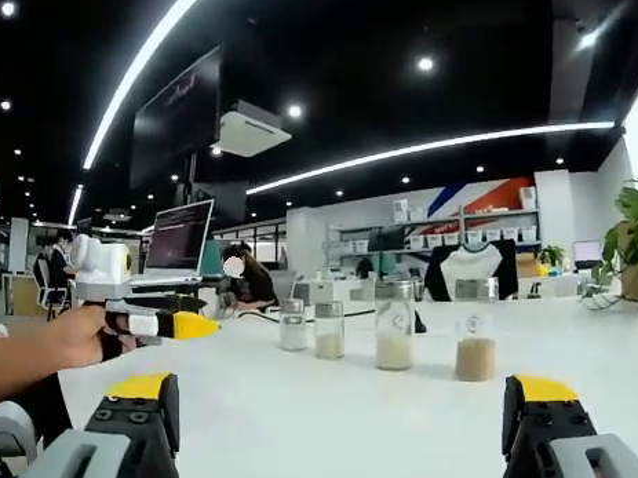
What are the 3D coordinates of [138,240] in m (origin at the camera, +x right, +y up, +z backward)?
(-3.862, 0.003, -5.356)

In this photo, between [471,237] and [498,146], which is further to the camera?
[471,237]

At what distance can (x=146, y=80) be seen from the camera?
8.325 feet

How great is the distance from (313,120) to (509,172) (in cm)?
356.0

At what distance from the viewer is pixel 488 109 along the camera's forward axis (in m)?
3.063

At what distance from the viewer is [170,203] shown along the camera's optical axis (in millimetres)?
5078

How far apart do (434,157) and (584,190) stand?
286.2 cm

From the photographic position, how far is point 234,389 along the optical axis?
0.975 feet

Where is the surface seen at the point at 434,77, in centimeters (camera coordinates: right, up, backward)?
(124.7, 181.6, -269.6)

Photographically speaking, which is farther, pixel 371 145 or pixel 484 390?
pixel 371 145

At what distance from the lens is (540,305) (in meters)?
0.713

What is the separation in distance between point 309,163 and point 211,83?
174.67 inches

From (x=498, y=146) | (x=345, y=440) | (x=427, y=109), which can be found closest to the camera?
(x=345, y=440)

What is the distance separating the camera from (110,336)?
0.265 metres

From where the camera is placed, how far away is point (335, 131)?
13.401 feet

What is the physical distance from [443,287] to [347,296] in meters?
2.681

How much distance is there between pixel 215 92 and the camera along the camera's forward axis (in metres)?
0.725

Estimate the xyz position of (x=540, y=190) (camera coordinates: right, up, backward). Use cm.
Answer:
(375.3, 87.1, -386.1)

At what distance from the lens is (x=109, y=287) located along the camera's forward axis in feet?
0.828

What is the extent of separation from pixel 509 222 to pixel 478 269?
399.7 centimetres

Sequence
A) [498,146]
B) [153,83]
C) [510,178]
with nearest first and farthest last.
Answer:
[153,83] → [498,146] → [510,178]

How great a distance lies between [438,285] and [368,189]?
4.836 metres
